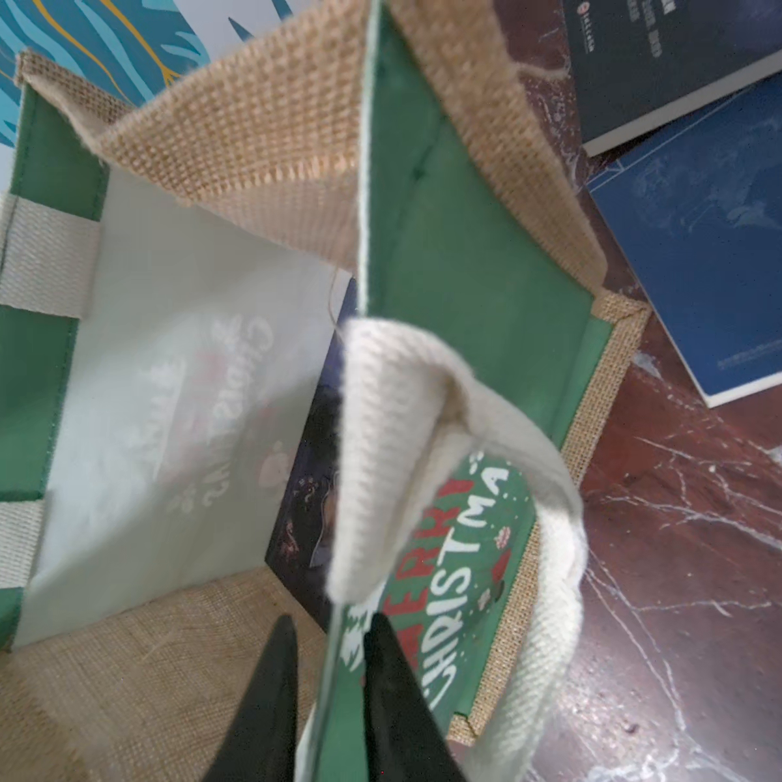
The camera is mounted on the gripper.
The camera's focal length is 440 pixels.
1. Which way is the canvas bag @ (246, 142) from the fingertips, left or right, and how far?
left 1.8 cm
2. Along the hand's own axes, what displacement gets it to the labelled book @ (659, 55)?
right 16.5 cm; up 12.8 cm; forward 20.7 cm
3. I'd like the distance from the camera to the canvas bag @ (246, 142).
9.2 cm
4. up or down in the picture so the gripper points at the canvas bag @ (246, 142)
up
